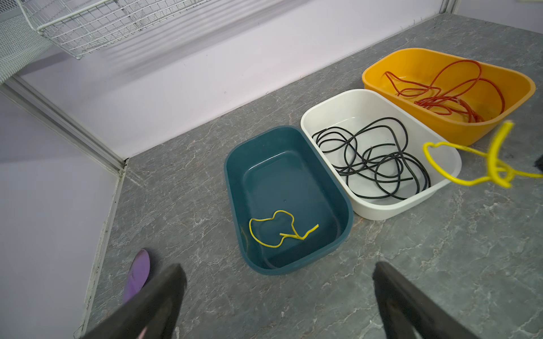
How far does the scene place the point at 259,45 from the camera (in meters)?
0.545

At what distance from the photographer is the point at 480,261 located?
243 millimetres

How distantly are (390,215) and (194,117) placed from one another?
0.580 m

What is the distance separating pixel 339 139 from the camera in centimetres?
40.4

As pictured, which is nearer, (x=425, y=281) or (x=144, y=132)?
(x=425, y=281)

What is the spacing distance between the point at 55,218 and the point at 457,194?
0.758 meters

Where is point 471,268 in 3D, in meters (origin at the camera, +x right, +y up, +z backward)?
(0.249, -0.121, -0.241)

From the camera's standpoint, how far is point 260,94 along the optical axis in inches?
24.33

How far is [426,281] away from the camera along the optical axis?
24.5 cm

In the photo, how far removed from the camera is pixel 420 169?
32.3 centimetres

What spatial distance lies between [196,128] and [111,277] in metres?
0.392

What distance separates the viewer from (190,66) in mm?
523

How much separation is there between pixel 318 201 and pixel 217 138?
335 mm

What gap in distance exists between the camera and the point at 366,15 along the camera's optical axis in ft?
1.936

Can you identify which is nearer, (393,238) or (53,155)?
(393,238)

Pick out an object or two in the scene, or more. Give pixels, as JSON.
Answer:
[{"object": "short yellow cable", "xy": [253, 229]}]

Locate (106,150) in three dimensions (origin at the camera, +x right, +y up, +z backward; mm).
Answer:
(-510, 48, -577)

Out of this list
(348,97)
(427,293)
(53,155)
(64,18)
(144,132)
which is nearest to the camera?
(427,293)
